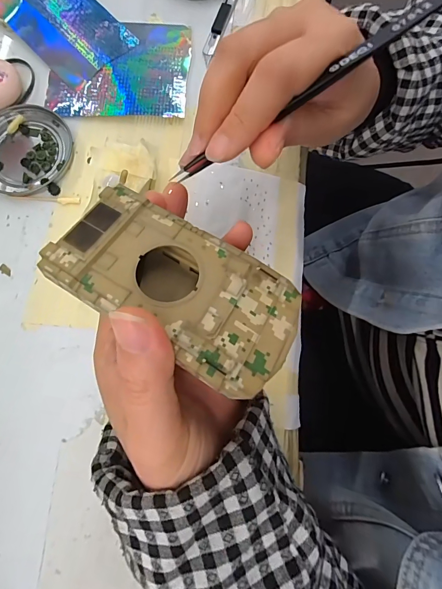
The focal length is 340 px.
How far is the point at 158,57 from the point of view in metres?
0.27

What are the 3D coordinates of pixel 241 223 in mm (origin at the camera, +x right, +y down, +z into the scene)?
(8, -36, 157)

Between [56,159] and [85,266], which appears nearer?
[85,266]

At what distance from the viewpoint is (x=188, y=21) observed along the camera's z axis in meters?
0.28

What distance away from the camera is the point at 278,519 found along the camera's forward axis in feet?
0.51

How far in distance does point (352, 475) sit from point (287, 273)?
193mm

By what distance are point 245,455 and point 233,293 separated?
0.213ft

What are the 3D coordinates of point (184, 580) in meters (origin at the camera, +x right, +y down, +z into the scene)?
(-0.015, 0.102, 0.149)

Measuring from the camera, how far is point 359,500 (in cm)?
28.0

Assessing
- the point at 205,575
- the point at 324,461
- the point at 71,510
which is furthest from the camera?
the point at 324,461

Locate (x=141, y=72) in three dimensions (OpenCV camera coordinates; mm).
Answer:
(-71, -198, 266)

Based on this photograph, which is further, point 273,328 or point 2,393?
point 2,393

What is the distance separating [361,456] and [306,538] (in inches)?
8.27

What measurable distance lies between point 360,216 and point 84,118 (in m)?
0.36

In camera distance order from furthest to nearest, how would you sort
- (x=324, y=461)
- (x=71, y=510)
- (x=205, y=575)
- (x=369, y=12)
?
(x=324, y=461) > (x=71, y=510) > (x=369, y=12) > (x=205, y=575)

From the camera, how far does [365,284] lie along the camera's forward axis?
342 mm

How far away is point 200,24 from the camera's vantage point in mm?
278

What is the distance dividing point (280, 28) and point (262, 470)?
0.18 meters

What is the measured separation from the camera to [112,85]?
26.5 cm

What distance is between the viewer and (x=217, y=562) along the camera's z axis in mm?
148

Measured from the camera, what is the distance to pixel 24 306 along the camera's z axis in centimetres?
25.0

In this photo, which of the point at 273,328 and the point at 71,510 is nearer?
the point at 273,328
